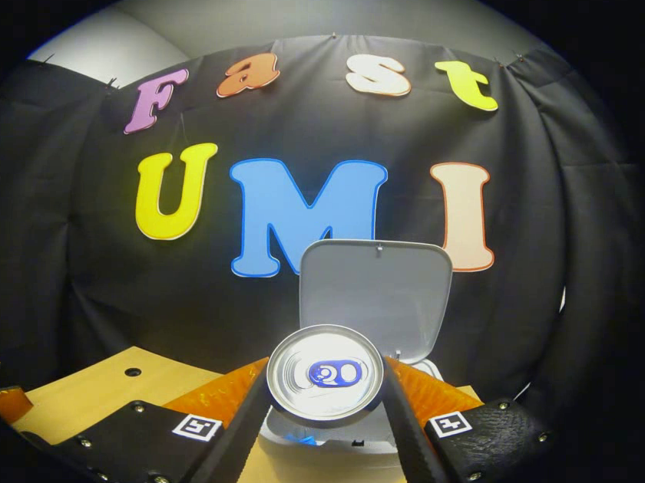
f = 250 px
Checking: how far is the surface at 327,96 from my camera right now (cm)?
about 55.2 centimeters

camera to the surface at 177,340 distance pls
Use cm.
about 56.6 centimeters

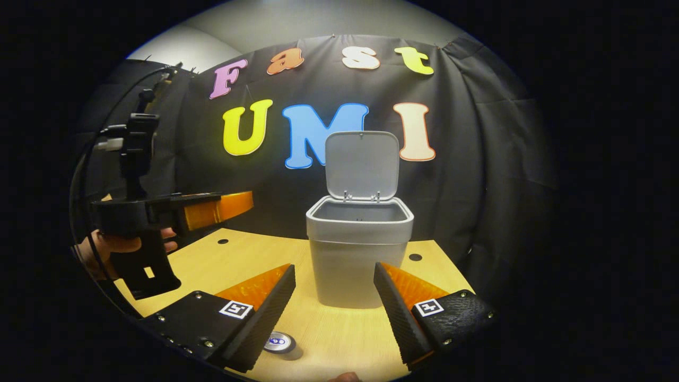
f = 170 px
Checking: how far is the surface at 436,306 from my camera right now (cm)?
about 6.1 centimeters

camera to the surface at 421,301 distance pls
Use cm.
about 7.7 centimeters

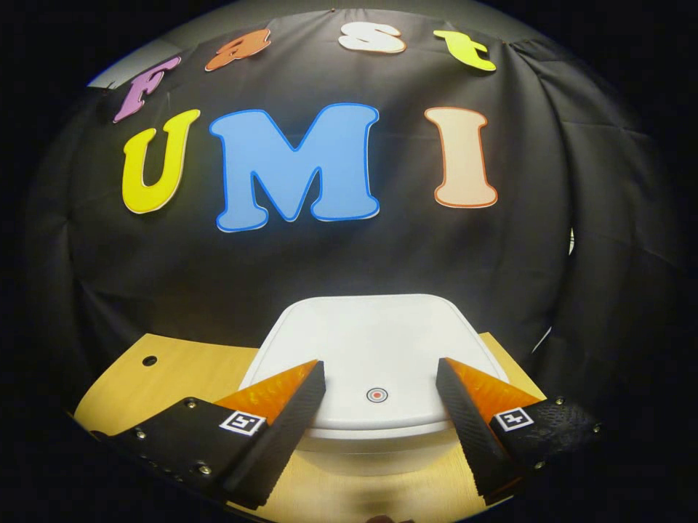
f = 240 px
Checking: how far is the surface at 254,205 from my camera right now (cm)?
about 44.1 centimeters

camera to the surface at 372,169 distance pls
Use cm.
about 43.7 centimeters

